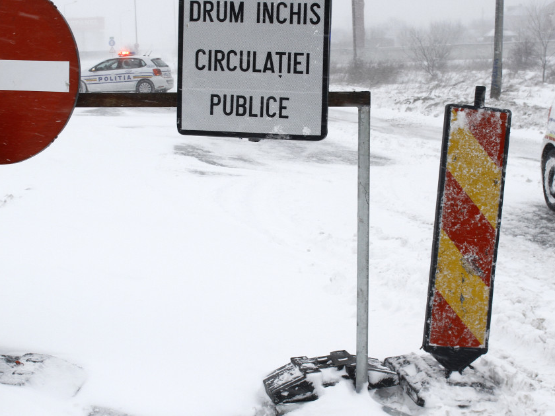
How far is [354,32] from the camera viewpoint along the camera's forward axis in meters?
35.9

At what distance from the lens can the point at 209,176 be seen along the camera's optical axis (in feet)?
27.6

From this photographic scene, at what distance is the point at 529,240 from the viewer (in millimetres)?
5925

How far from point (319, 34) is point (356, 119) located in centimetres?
1478

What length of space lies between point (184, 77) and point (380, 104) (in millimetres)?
21619

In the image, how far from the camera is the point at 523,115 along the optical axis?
17.5 meters

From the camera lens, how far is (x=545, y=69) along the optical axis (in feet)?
83.8

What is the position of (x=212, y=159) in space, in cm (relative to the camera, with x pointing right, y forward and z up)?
(-101, 1008, 76)

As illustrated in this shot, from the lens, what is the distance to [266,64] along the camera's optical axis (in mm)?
2821

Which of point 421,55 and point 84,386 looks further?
point 421,55

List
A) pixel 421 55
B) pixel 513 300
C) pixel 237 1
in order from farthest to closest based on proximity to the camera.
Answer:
pixel 421 55
pixel 513 300
pixel 237 1

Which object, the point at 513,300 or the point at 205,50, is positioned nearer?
the point at 205,50

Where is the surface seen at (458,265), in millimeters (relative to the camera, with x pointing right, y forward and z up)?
(857, 3006, -273)

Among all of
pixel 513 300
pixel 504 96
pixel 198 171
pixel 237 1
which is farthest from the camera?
pixel 504 96

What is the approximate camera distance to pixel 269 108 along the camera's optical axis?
2844mm

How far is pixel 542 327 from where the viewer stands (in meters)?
3.88

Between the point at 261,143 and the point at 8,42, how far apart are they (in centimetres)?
922

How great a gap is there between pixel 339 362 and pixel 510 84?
939 inches

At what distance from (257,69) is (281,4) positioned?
292 mm

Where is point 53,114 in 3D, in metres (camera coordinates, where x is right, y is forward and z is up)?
(-1.03, 3.01, 0.43)

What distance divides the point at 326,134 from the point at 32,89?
1.35m

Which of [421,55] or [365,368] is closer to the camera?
[365,368]

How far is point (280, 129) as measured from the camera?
112 inches
